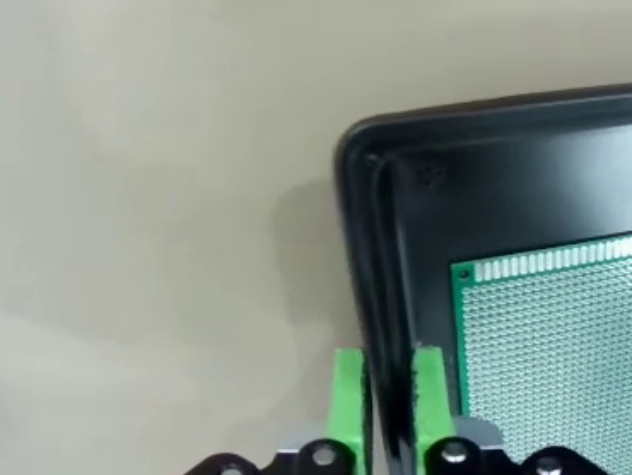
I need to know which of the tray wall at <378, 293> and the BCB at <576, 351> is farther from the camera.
The BCB.
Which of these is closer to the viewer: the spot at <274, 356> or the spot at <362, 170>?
The spot at <362, 170>.
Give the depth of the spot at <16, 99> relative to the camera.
Around 14.4 centimeters.
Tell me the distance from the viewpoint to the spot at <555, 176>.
Around 15.1 centimeters.
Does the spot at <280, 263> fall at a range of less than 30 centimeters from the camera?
Yes.
